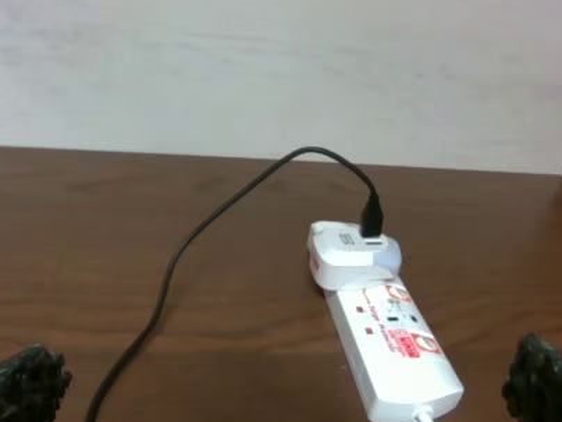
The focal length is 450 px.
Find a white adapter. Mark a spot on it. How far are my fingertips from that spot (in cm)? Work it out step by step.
Where the fingertips would meet: at (272, 387), depth ≈ 9.5 cm
White adapter: at (409, 385), depth ≈ 28.0 cm
Ahead = object depth - fingertip depth = 28.0 - 9.5 = 18.5 cm
Right of the fingertips ≈ 8.5 cm
Down from the fingertips ≈ 6.6 cm
Total distance = √(ahead² + right² + down²) = √(18.5² + 8.5² + 6.6²) = 21.4 cm
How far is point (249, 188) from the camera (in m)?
0.548
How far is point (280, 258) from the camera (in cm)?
42.8
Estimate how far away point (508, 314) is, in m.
0.390
